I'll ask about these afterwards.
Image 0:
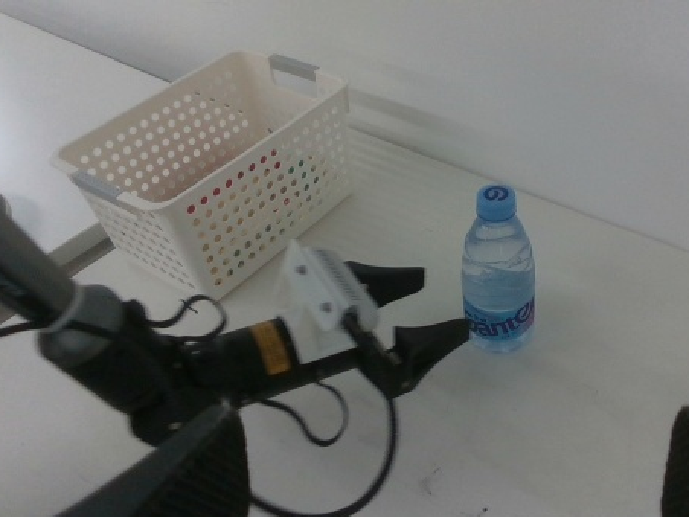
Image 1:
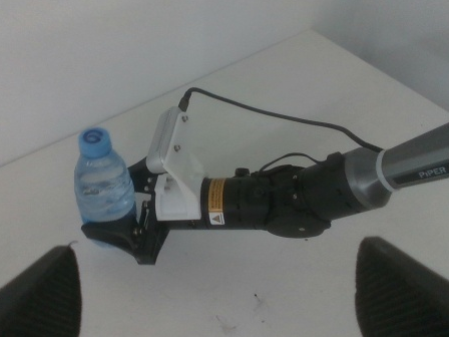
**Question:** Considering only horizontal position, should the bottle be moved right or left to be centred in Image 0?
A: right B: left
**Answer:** B

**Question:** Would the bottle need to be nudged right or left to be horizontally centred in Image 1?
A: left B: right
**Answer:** B

